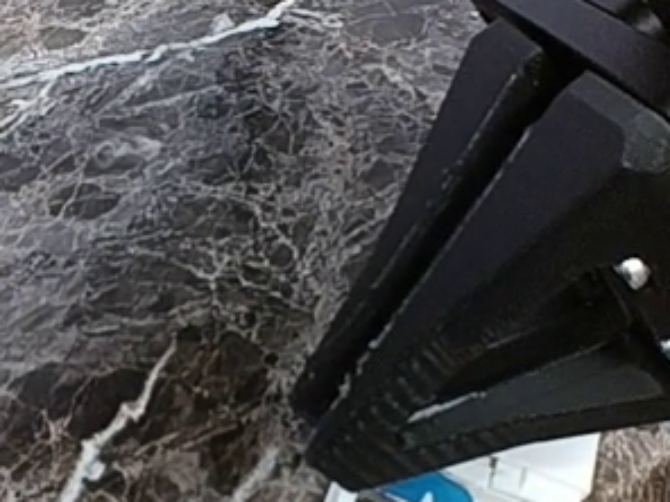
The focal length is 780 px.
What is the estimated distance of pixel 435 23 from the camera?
0.306 meters

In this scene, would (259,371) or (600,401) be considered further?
(259,371)

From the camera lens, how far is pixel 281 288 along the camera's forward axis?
0.660ft

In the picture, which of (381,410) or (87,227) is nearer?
(381,410)

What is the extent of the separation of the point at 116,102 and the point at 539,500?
172mm

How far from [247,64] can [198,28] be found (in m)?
0.028

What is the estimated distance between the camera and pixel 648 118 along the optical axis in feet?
0.301

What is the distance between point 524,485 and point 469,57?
0.090m

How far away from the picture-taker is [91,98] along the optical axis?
0.238 meters

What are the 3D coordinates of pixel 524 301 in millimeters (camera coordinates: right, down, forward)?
(26, 7, 107)

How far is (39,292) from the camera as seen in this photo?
0.610 feet

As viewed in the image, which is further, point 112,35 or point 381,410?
point 112,35

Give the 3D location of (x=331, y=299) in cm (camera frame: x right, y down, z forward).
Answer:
(-0.1, 1.3, 20.2)

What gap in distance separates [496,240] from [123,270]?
4.64 inches

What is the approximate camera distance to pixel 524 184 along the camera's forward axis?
10.6cm

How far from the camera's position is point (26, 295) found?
0.184m

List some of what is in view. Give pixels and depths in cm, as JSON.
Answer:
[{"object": "bluish battery", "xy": [442, 498], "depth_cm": 15.3}]

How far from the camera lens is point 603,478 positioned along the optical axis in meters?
0.181
